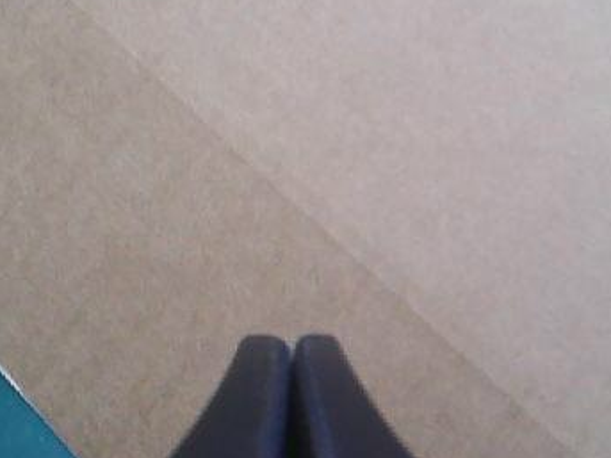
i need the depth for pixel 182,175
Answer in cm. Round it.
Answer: 28 cm
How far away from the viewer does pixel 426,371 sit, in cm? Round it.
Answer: 26 cm
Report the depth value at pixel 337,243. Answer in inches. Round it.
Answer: 11 in
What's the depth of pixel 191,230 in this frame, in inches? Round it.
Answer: 11 in
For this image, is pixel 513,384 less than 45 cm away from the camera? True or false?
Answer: True
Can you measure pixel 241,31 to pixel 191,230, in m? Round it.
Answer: 0.07 m
